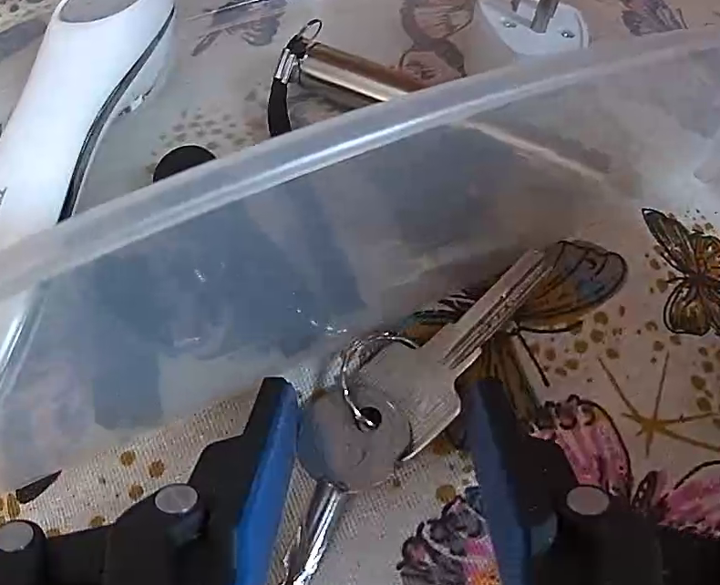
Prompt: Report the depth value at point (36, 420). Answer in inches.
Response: 3.4 inches

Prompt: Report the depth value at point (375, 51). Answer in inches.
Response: 7.3 inches

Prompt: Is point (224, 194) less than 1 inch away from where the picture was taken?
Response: No

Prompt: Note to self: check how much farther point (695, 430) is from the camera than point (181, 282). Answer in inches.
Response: 1.9 inches

